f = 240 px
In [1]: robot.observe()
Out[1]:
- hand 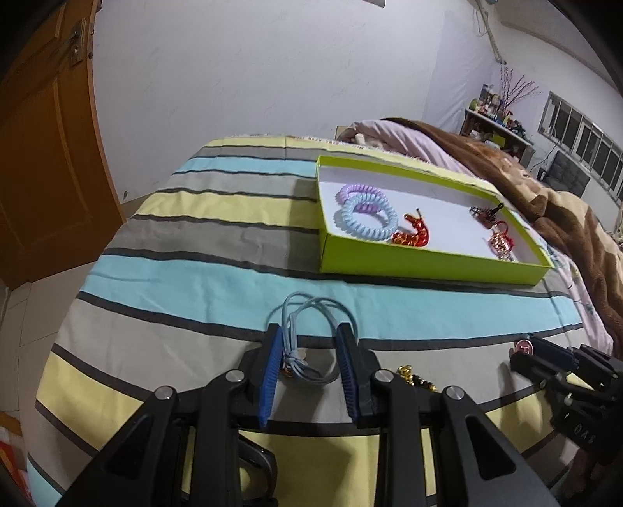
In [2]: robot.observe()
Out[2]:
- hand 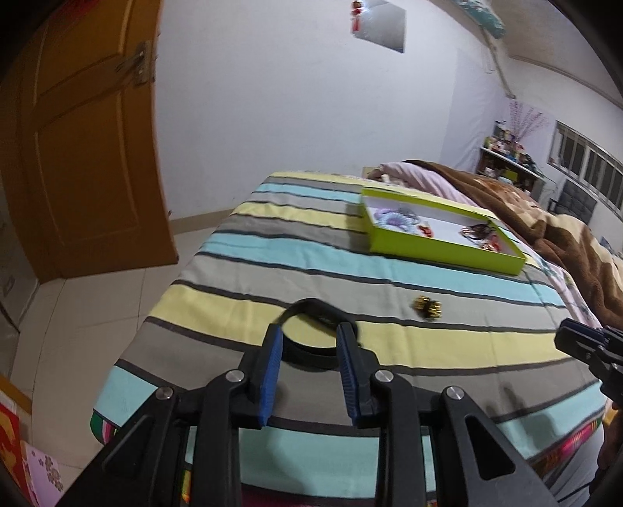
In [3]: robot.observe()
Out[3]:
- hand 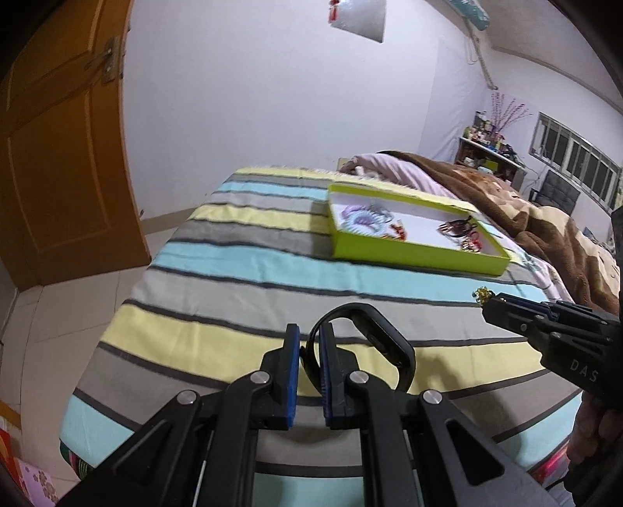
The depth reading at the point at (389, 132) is 145.3 centimetres.
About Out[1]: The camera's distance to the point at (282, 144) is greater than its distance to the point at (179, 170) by 7.7 centimetres.
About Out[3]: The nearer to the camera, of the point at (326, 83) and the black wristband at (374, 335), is the black wristband at (374, 335).
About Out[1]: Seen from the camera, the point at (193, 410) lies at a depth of 6.3 centimetres.
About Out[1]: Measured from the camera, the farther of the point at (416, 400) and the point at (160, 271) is the point at (160, 271).
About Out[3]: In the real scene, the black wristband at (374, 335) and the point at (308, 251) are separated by 15.5 centimetres, point to point.
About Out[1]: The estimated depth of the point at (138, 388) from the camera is 9.7 centimetres.
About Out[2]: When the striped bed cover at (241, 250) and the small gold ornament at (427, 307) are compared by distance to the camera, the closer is the small gold ornament.
